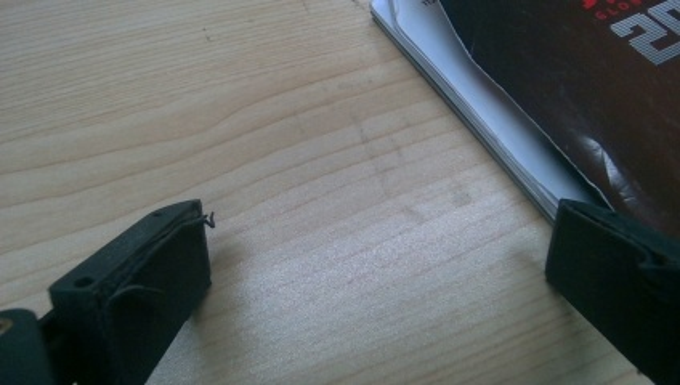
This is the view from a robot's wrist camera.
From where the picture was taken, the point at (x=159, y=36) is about 14.1 cm away.
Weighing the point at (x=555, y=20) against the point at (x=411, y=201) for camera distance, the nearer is the point at (x=411, y=201).
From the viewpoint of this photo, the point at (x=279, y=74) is 13.2 cm away.
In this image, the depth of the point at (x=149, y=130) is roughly 12.2 cm.
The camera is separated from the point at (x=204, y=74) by 13.2 cm.
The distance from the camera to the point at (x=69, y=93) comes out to 12.9 cm.
